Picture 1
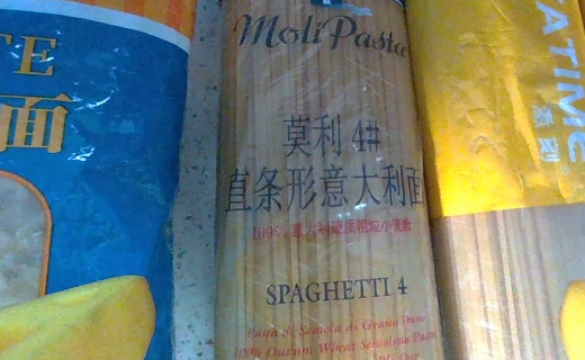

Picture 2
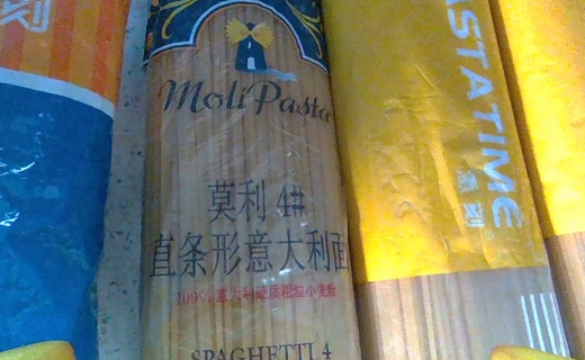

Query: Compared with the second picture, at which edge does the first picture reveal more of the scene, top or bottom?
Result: bottom
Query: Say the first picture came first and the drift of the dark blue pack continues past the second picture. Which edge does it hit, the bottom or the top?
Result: the bottom
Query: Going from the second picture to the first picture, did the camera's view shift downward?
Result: yes
